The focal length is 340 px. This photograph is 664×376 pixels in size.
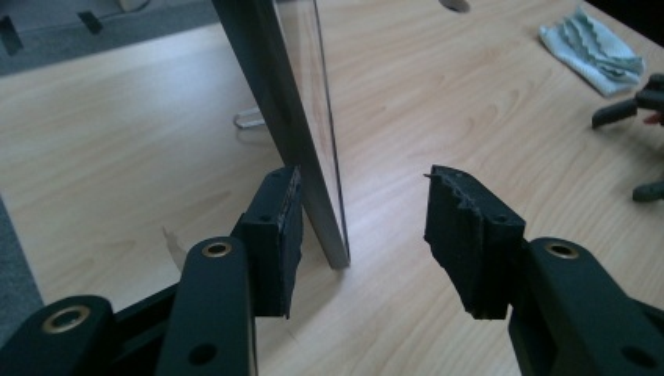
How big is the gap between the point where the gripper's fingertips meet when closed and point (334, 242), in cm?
8.3

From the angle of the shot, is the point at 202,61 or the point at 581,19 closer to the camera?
the point at 202,61

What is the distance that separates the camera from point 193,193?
25.3 centimetres

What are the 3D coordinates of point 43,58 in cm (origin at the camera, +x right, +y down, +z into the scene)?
(-97.6, -43.7, 113.9)

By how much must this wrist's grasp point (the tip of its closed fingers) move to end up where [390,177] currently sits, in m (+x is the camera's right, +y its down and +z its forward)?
(0.041, -0.011, 0.182)

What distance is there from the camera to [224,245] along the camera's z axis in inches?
2.93

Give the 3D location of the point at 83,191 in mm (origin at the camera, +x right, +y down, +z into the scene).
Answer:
(-176, 3, 239)

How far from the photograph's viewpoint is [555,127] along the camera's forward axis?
0.372 metres

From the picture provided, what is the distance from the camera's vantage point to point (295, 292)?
228mm

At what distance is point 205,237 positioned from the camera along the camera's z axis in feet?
0.776

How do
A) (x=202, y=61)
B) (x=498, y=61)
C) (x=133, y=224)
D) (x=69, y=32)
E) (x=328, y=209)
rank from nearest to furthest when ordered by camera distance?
1. (x=328, y=209)
2. (x=133, y=224)
3. (x=202, y=61)
4. (x=498, y=61)
5. (x=69, y=32)

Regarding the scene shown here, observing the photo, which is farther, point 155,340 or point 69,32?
point 69,32

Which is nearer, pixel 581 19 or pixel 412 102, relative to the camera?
pixel 412 102

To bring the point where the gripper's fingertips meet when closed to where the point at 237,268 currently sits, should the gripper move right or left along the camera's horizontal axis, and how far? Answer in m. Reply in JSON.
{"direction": "left", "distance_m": 0.029}

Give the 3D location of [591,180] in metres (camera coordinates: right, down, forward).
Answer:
(0.258, -0.007, 0.336)

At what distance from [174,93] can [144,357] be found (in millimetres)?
288

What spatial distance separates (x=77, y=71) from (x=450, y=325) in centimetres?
37.1

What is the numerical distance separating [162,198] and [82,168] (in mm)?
64

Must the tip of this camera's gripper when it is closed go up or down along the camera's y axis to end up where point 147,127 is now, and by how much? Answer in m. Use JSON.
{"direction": "up", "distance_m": 0.052}

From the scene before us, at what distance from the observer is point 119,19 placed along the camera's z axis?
131.6 centimetres

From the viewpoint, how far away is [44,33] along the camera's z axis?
1203mm

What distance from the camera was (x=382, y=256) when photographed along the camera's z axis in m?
0.253

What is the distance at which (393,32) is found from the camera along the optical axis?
418 millimetres

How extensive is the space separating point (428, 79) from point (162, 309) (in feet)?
1.213

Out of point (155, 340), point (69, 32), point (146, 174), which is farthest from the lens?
point (69, 32)

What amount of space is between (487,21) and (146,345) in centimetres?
55.2

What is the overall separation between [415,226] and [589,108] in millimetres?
302
